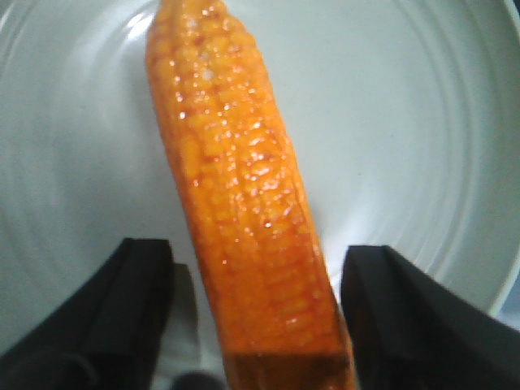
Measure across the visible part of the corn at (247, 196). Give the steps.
Real span ≈ 3.3 cm
Edge pixels: (185, 214), (301, 182)
Span in pixels = √((301 − 185)² + (214 − 182)²) = 120 px
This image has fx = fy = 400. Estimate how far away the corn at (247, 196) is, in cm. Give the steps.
Depth = focal length × real span ÷ span in pixels = 400 × 3.3 ÷ 120 = 11.0 cm
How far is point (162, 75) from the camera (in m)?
0.108
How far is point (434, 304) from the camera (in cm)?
8.1
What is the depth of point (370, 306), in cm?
8.7
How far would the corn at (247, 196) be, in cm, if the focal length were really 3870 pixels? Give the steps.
Depth = focal length × real span ÷ span in pixels = 3870 × 3.3 ÷ 120 = 106.4 cm
